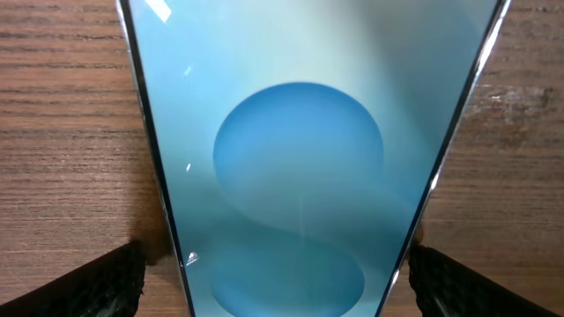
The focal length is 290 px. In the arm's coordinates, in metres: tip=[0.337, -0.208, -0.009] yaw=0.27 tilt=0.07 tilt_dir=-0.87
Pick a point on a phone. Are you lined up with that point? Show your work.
Phone: pixel (304, 92)
Where the gripper would land: (279, 260)
Offset right in the picture ≈ 0.006 m
Offset up in the picture ≈ 0.058 m
Picture right, in the arm's axes = (cos(yaw), sin(yaw)) = (cos(0.27), sin(0.27)) = (0.964, 0.267)
Picture up, in the arm's axes = (-sin(yaw), cos(yaw)) = (-0.267, 0.964)
Move = offset right × picture right + offset up × picture up = 0.006 × (0.964, 0.267) + 0.058 × (-0.267, 0.964) = (-0.010, 0.058) m
New position = tip + move = (0.337, -0.208) + (-0.010, 0.058) = (0.327, -0.150) m
Length of the move = √((-0.010)² + 0.058²) = 0.059 m
Lined up (within 0.02 m)? 0.059 ≥ 0.02, so no
